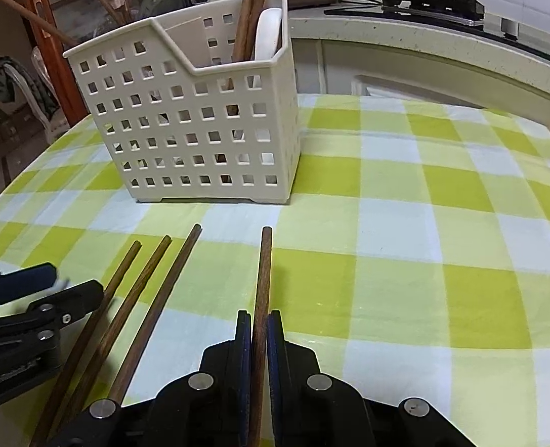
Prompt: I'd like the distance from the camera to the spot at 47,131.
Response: 1.724 m

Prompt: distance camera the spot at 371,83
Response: 0.498 m

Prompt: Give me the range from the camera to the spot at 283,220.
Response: 0.220 m

